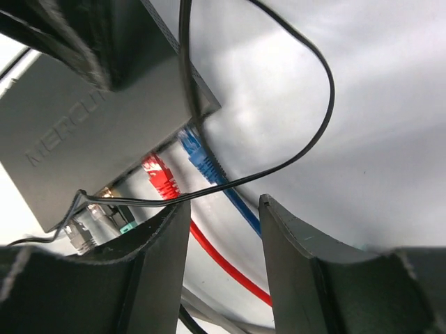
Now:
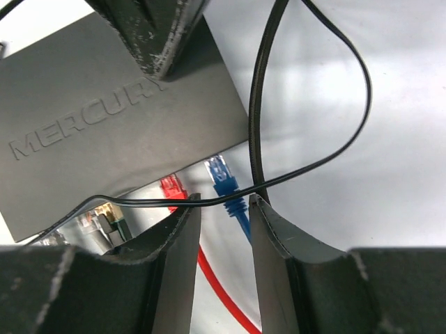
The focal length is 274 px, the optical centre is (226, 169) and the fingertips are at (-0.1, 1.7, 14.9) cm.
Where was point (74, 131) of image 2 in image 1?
[68, 133]
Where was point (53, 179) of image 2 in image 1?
[61, 177]
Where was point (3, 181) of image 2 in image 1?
[28, 185]
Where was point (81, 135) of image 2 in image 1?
[73, 135]
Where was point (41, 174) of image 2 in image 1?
[52, 174]
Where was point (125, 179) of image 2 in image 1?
[113, 166]
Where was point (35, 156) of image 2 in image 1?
[45, 160]
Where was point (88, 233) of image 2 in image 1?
[98, 218]
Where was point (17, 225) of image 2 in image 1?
[43, 219]
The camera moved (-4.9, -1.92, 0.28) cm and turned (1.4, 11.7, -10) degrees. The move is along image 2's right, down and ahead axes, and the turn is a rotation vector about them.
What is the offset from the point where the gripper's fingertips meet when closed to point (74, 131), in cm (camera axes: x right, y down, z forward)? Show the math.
In image 1: (68, 133)
Lens distortion: small
Without the rotation = (68, 133) rotated by (-1.4, -11.7, 10) degrees = (-6, 98)
Shift in x = -6 − 74 = -80 px
Pixels from centre = -6 − 226 = -232 px
Depth = (focal length × move right − pixels from centre × move ahead) ÷ shift = (274 × (-4.9) − (-232) × 0.28) ÷ (-80) = (-1342.6 − (-64.96)) ÷ (-80) = -1277.64 ÷ (-80) = 16.0 cm
Right of the camera = (x − centre x) × depth ÷ focal length = (74 − 226) × 16.0 ÷ 274 = -8.9 cm
Down from the camera = (y − centre y) × depth ÷ focal length = (131 − 169) × 16.0 ÷ 274 = -2.2 cm
From the fingertips = (right, down, depth) − fingertips = (-8.9, -2.2, 16.0) − (-0.1, 1.7, 14.9) = (-8.8, -3.9, 1.1) cm
Between the fingers? no
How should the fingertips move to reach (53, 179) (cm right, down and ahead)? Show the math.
In image 1: (61, 177)
Lens distortion: small
Without the rotation = (61, 177) rotated by (-1.4, -11.7, 10) degrees = (-26, 147)
Shift in x = -26 − 53 = -79 px
Pixels from centre = -26 − 226 = -252 px
Depth = (focal length × move right − pixels from centre × move ahead) ÷ shift = (274 × (-4.9) − (-252) × 0.28) ÷ (-79) = (-1342.6 − (-70.56)) ÷ (-79) = -1272.04 ÷ (-79) = 16.1 cm
Right of the camera = (x − centre x) × depth ÷ focal length = (53 − 226) × 16.1 ÷ 274 = -10.2 cm
Down from the camera = (y − centre y) × depth ÷ focal length = (179 − 169) × 16.1 ÷ 274 = 0.6 cm
From the fingertips = (right, down, depth) − fingertips = (-10.2, 0.6, 16.1) − (-0.1, 1.7, 14.9) = (-10.1, -1.1, 1.2) cm
Between the fingers? no
